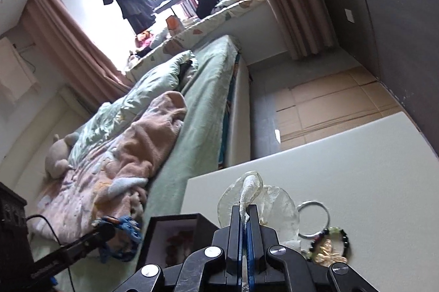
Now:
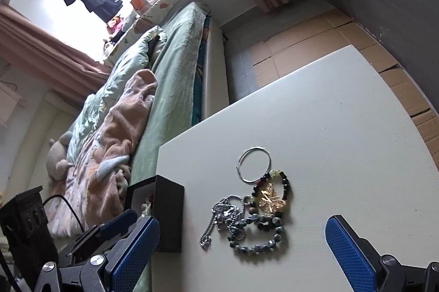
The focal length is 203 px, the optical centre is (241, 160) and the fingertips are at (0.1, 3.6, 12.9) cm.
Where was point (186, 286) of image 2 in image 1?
out of view
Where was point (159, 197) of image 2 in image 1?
[199, 237]
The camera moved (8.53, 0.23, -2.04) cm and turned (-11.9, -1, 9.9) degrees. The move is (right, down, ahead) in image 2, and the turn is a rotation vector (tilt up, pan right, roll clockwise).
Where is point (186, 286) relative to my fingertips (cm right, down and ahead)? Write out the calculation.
Same point in image 1: out of view, so can't triangulate
Estimated depth: about 24.9 cm
Right of the camera: about -8.1 cm
Down from the camera: about 18.7 cm
From the fingertips = (right, down, depth) - fingertips = (-8.1, 18.7, 24.9) - (0.1, 3.6, 12.9) = (-8.2, 15.1, 12.0) cm
Would the fingertips close on that exact spot? no
